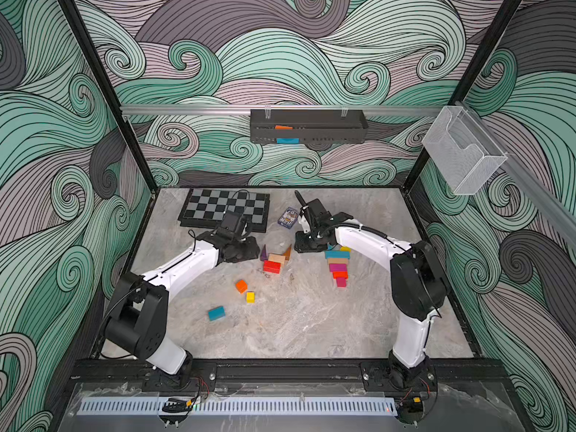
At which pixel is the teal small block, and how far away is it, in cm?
(219, 312), 85.7 cm
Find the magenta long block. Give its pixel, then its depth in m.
(333, 267), 0.979 m
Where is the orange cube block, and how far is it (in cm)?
(241, 286), 90.1 cm
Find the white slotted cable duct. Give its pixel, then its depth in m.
(363, 406), 0.713 m
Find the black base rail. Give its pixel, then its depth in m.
(461, 376), 0.761 m
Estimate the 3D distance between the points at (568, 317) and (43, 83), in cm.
136.7
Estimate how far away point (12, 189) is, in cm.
58.6
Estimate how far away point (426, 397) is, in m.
0.713
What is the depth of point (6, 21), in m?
0.576
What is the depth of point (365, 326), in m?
0.842
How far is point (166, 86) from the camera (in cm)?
91.8
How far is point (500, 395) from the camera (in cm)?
72.0
